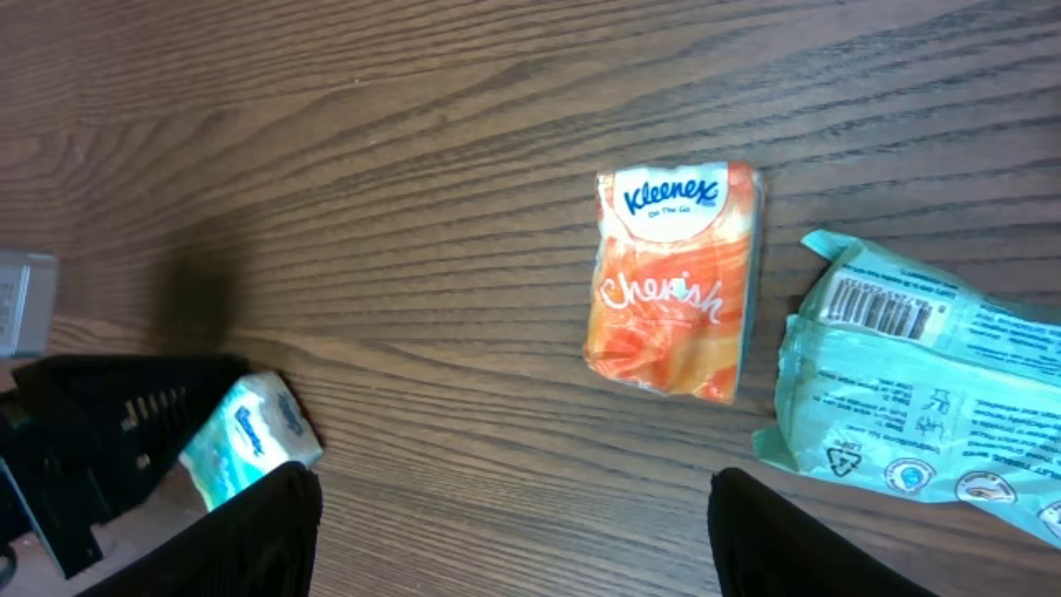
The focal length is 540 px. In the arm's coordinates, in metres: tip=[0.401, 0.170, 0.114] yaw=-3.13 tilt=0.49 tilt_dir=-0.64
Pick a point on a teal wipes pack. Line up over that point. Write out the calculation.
Teal wipes pack: at (919, 395)
Spot straight below the gripper: (639, 362)
Offset right in the image ≈ 0.080 m
Offset up in the image ≈ -0.001 m
Image right, in the arm's axes = (cos(yaw), sin(yaw)) = (cos(-3.13), sin(-3.13)) = (-1.000, -0.012)
Image up, in the arm's axes = (-sin(yaw), cos(yaw)) = (0.012, -1.000)
Move = offset right × image right + offset up × image up = 0.080 × (-1.000, -0.012) + (-0.001) × (0.012, -1.000) = (-0.080, 0.000) m
New position = tip + move = (0.401, 0.170) + (-0.080, 0.000) = (0.321, 0.170) m
Distance to move = √((-0.080)² + 0.000²) = 0.080 m
Already lined up (within 0.02 m)? 0.080 ≥ 0.02, so no
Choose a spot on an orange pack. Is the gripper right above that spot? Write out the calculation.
Orange pack: at (675, 213)
Spot straight below the gripper: (639, 362)
Offset right in the image ≈ 0.011 m
Offset up in the image ≈ 0.050 m
Image right, in the arm's axes = (cos(yaw), sin(yaw)) = (cos(-3.13), sin(-3.13)) = (-1.000, -0.012)
Image up, in the arm's axes = (-sin(yaw), cos(yaw)) = (0.012, -1.000)
Move = offset right × image right + offset up × image up = 0.011 × (-1.000, -0.012) + 0.050 × (0.012, -1.000) = (-0.010, -0.050) m
New position = tip + move = (0.401, 0.170) + (-0.010, -0.050) = (0.391, 0.120) m
Distance to move = √((-0.010)² + (-0.050)²) = 0.051 m
Lined up (within 0.02 m)? 0.051 ≥ 0.02, so no
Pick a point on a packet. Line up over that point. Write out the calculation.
Packet: at (256, 433)
Spot straight below the gripper: (639, 362)
Offset right in the image ≈ -0.190 m
Offset up in the image ≈ -0.058 m
Image right, in the arm's axes = (cos(yaw), sin(yaw)) = (cos(-3.13), sin(-3.13)) = (-1.000, -0.012)
Image up, in the arm's axes = (-sin(yaw), cos(yaw)) = (0.012, -1.000)
Move = offset right × image right + offset up × image up = -0.190 × (-1.000, -0.012) + (-0.058) × (0.012, -1.000) = (0.189, 0.060) m
New position = tip + move = (0.401, 0.170) + (0.189, 0.060) = (0.590, 0.230) m
Distance to move = √(0.189² + 0.060²) = 0.198 m
Already lined up (within 0.02 m)? 0.198 ≥ 0.02, so no
